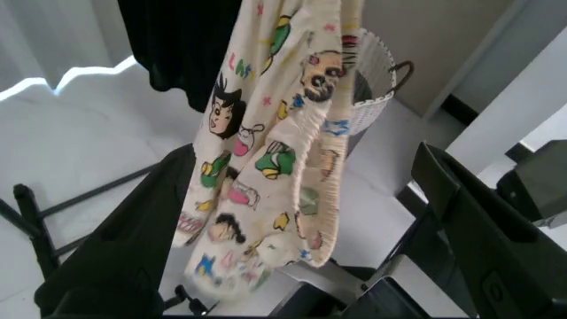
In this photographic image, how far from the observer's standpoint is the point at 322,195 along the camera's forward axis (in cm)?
22.8

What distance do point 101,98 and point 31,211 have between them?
527mm

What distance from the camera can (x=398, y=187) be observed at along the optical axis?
3.949ft

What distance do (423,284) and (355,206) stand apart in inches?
26.24

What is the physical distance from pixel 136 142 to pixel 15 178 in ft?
1.212

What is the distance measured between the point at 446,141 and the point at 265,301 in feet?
4.236

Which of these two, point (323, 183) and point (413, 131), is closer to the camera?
point (323, 183)

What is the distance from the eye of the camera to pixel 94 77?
1.238 meters

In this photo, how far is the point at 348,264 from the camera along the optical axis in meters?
0.953

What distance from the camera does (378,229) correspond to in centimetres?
105.9

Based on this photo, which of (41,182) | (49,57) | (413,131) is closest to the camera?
(41,182)

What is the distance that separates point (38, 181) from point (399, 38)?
165.2cm

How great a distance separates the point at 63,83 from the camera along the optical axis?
3.854 ft

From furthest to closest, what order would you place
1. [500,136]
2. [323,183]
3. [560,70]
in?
[500,136] → [560,70] → [323,183]

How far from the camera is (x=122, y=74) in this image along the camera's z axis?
4.206ft

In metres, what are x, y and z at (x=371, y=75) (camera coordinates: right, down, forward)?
(0.339, -0.312, 1.050)

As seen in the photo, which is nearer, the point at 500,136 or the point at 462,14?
the point at 500,136

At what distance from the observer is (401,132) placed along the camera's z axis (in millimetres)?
1424

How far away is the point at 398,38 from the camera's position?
147.7cm

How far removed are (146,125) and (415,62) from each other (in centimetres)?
130.9

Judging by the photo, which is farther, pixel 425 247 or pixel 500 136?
pixel 500 136

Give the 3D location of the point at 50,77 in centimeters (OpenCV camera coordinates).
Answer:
(-91.6, -33.6, 114.9)

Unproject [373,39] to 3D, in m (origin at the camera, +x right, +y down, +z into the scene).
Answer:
(0.340, -0.438, 1.030)
